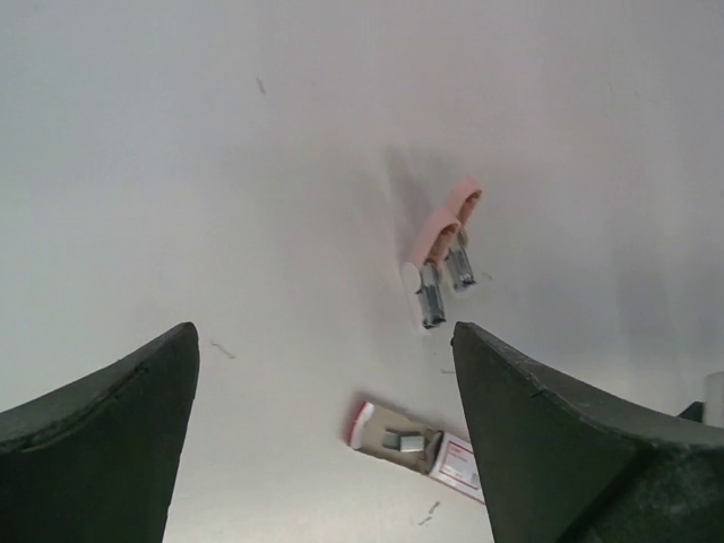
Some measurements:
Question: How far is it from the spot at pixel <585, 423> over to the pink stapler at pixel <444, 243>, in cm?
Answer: 33 centimeters

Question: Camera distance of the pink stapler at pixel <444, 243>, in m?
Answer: 0.40 meters

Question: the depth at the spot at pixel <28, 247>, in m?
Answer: 0.31 meters

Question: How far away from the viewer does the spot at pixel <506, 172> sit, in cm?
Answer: 49 centimeters

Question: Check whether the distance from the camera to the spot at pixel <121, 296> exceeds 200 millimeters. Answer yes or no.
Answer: yes

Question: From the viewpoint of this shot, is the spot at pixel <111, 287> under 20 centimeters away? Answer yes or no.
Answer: no

